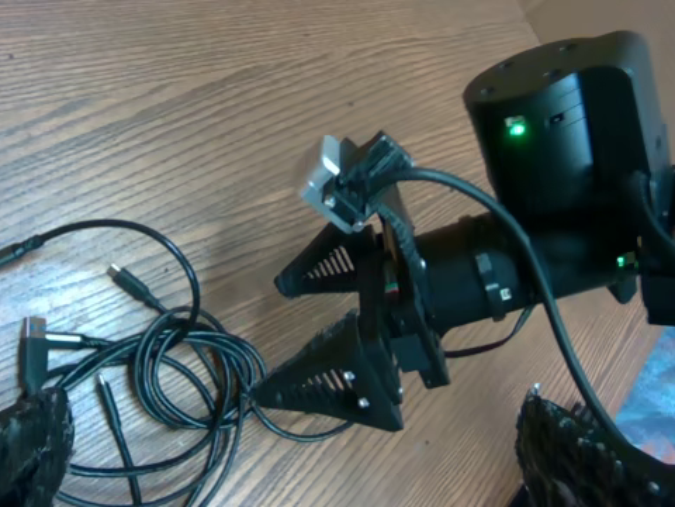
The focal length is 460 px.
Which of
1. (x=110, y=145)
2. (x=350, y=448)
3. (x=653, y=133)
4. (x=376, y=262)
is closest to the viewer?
(x=653, y=133)

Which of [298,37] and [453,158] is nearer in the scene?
[298,37]

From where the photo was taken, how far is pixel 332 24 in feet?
1.67

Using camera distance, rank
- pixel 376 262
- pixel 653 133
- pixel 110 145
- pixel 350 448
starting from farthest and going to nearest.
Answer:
pixel 350 448, pixel 110 145, pixel 376 262, pixel 653 133

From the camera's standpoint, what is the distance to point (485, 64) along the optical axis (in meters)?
0.68

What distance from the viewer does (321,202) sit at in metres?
0.22

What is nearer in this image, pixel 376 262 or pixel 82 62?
pixel 376 262

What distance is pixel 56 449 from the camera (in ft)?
0.28

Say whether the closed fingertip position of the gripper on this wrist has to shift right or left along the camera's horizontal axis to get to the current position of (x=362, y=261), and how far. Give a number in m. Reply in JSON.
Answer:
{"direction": "right", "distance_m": 0.021}

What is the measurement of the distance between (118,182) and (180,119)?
79mm

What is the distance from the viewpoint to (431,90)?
57.9cm

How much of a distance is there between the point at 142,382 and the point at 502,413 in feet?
1.20

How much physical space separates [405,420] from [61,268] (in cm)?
30.5

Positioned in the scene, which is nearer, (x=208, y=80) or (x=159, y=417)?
(x=159, y=417)

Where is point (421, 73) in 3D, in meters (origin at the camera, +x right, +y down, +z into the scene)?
(0.103, -0.223, 0.577)

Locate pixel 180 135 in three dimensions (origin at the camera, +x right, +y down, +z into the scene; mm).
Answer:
(-128, -95, 362)

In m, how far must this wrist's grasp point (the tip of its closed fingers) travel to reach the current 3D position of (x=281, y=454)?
0.27

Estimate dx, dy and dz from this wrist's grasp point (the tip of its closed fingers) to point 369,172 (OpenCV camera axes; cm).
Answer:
(2.3, -7.1, 11.9)

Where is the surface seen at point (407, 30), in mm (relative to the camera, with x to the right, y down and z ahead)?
(88, -284, 589)

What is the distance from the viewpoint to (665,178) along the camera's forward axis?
21.4 cm

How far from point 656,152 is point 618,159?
0.02 metres

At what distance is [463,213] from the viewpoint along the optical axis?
0.54 m

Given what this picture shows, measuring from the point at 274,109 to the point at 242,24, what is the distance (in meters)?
0.09

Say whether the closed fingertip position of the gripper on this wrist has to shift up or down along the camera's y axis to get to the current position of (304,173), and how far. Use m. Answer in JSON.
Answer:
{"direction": "up", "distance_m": 0.072}

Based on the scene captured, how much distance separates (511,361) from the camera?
0.52 meters

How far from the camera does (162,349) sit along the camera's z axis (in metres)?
0.30

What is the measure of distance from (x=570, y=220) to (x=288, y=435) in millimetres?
240
